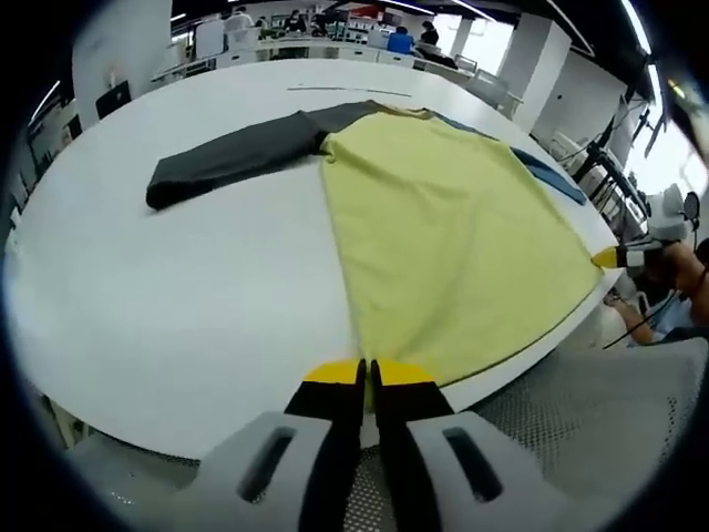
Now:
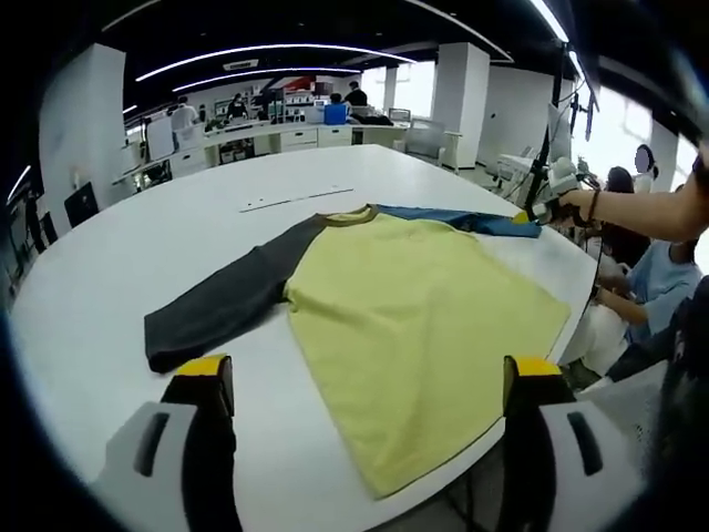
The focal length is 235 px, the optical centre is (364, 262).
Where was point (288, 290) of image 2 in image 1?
[328, 142]
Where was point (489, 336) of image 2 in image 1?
[530, 254]
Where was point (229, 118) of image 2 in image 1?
[286, 30]
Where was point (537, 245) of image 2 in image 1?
[580, 210]
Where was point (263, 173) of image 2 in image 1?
[317, 67]
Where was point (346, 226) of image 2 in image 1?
[399, 116]
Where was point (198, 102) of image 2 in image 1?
[256, 14]
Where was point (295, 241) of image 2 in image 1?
[342, 114]
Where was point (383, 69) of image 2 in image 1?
[458, 18]
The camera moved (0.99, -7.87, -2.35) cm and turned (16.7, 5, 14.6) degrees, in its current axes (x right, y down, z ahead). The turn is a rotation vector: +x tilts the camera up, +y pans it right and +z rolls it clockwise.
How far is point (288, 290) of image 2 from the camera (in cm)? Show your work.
Match in image 1: (328, 142)
Lens distortion: too large to triangulate
Depth ≈ 27.4 cm
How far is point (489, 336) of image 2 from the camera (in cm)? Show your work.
Match in image 1: (530, 254)
Lens distortion: too large to triangulate
Depth ≈ 24.4 cm
